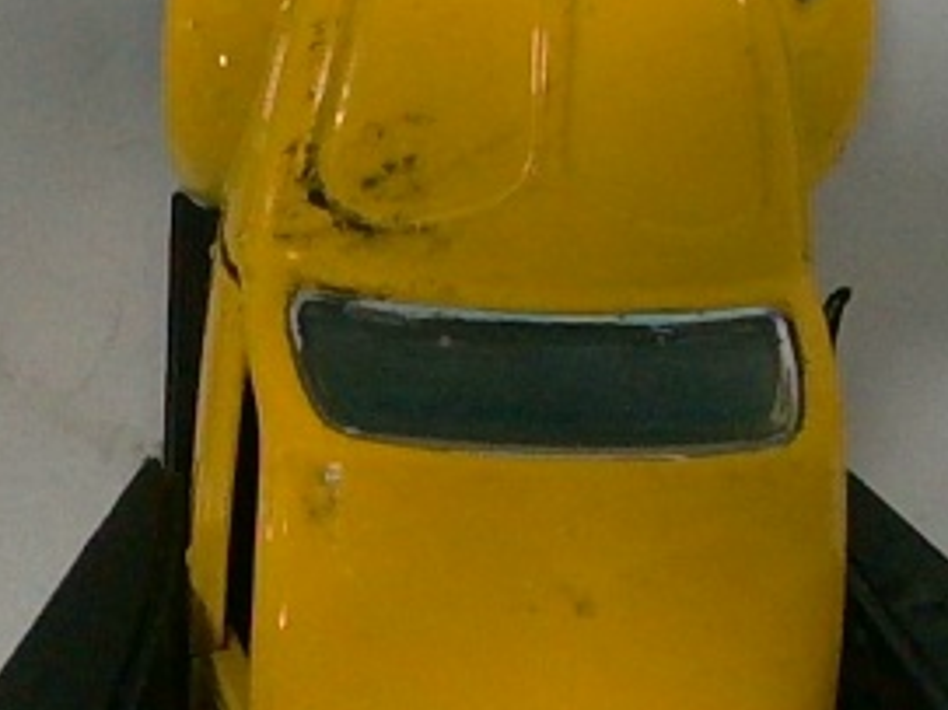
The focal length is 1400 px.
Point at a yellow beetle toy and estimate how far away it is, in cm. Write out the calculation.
Location: (526, 368)
Edges: (201, 374), (834, 374)
Apparent span = 834 - 201 = 633 px
True span ~ 3.7 cm
Depth = focal length * true span / apparent span = 1400 * 3.7 / 633 = 8.2 cm
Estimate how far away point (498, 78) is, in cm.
8.0
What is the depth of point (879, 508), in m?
0.085
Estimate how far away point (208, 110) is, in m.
0.086
